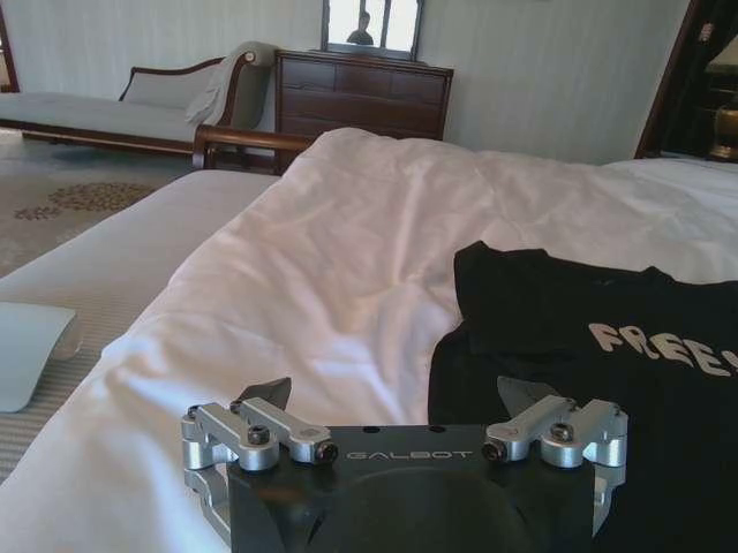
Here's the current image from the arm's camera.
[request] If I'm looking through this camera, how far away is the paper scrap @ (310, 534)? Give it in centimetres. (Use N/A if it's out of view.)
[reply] N/A
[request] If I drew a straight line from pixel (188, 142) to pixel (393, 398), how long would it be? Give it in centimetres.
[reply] 294.9cm.
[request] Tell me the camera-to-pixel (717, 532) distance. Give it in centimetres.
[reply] 30.4cm.
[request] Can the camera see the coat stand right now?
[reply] No.
